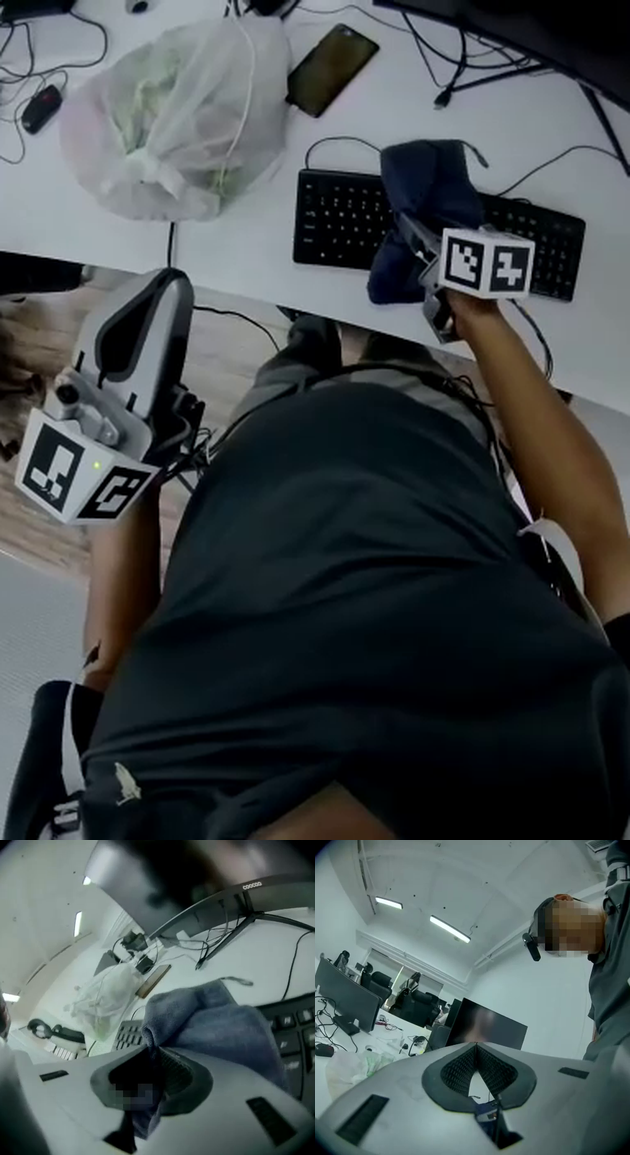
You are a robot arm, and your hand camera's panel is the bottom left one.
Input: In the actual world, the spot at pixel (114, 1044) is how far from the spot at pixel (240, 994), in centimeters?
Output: About 25.4 cm, straight-line.
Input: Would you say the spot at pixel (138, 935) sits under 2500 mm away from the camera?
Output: yes
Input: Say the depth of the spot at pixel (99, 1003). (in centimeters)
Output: 25.8 cm or so.
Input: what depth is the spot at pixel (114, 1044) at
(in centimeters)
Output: Estimated at 18.7 cm.
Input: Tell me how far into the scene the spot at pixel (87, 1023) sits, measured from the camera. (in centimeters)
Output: It's 24.9 cm away.
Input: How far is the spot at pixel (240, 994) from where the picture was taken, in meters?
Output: About 0.106 m from the camera.
